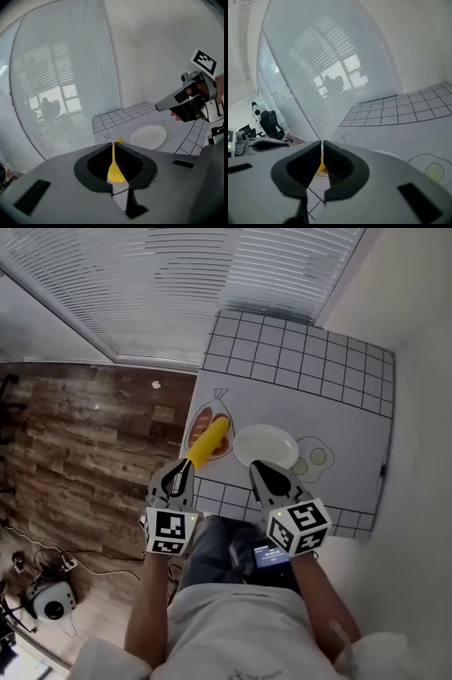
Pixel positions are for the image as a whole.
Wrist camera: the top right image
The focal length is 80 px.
Pick the farther one: the point at (345, 96) or the point at (368, 124).
Answer:
The point at (345, 96)
Tell me how much more distant the point at (258, 81) is than the point at (351, 116).
Answer:
117.3cm
What is the distance between the camera and the point at (312, 69)?
Answer:
58.9cm
which is deeper the point at (362, 140) or the point at (285, 130)
Answer:
The point at (285, 130)
